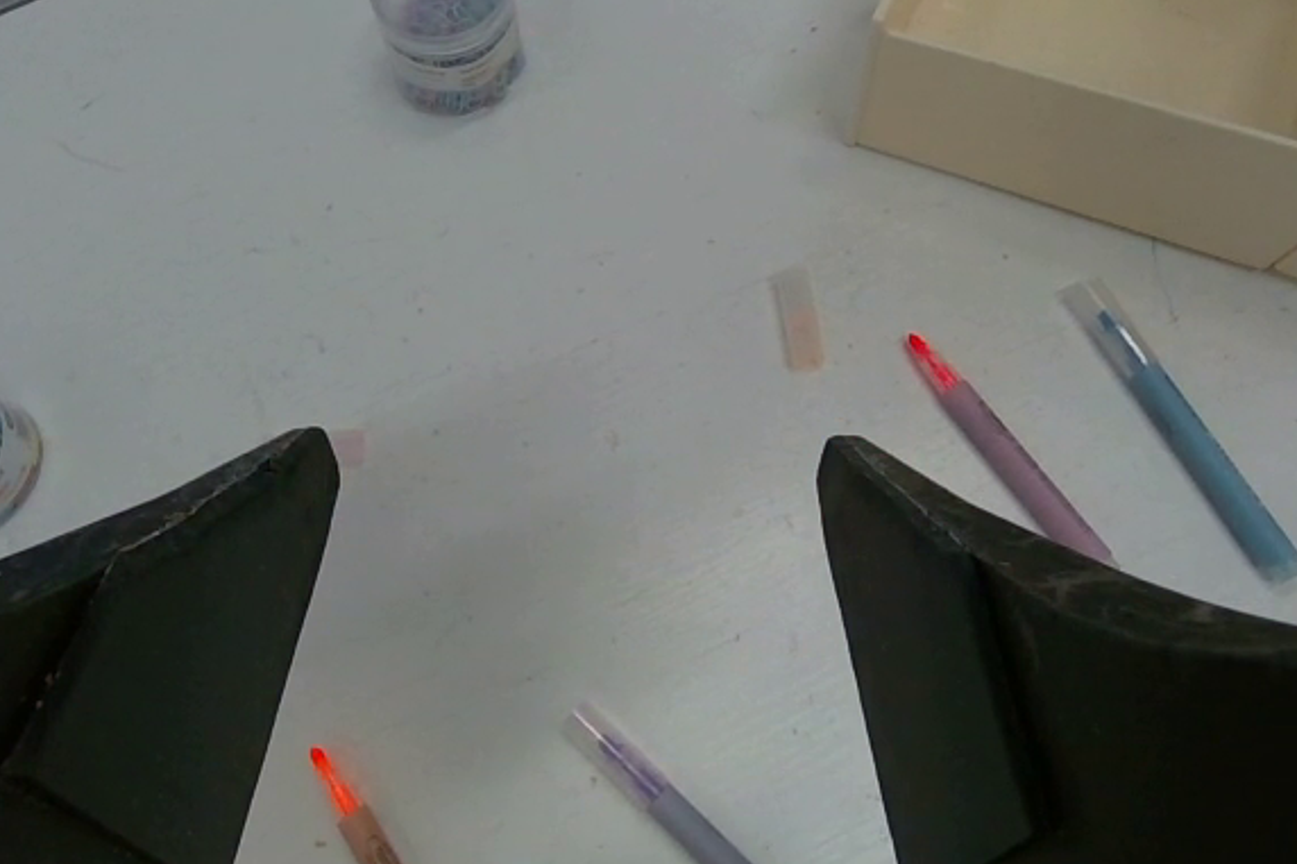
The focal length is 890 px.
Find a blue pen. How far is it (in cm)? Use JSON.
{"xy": [1091, 305], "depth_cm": 33.9}
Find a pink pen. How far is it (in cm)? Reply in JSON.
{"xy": [1012, 463], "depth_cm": 31.4}
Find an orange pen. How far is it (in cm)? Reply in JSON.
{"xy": [373, 849], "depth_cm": 28.9}
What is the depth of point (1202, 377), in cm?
32.4
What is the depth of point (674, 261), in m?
0.364
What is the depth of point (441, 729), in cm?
30.8
